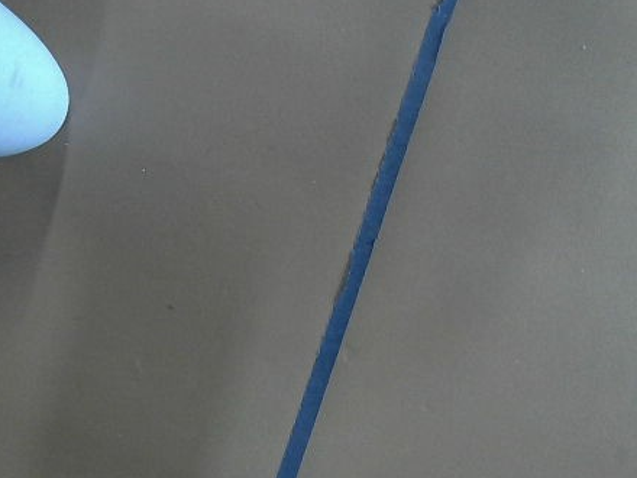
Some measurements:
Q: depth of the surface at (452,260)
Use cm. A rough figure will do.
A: Close to 35 cm.
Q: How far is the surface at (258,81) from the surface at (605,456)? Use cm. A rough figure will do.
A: roughly 26 cm
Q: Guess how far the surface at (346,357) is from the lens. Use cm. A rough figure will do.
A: The camera is 35 cm from the surface at (346,357).
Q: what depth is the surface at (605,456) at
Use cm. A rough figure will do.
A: Close to 35 cm.
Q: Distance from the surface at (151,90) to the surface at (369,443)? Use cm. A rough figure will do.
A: Estimated: 22 cm.
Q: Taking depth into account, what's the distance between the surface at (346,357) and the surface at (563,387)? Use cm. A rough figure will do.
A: 11 cm
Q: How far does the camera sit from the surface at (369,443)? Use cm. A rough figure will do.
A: Close to 35 cm.
